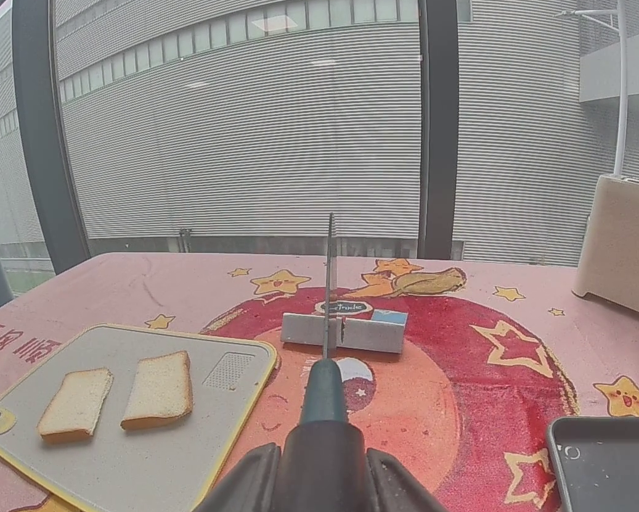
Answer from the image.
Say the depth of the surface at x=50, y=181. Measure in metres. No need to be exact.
Looks like 1.05 m.
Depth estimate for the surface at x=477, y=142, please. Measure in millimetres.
The camera is 728 mm from the surface at x=477, y=142.
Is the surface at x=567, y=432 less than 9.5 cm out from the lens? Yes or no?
no
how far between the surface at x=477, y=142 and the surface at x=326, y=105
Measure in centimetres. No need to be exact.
Just about 40 cm.
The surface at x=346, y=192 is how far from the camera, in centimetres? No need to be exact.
Its depth is about 88 cm.
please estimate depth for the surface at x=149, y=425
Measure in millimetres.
Its depth is about 204 mm.
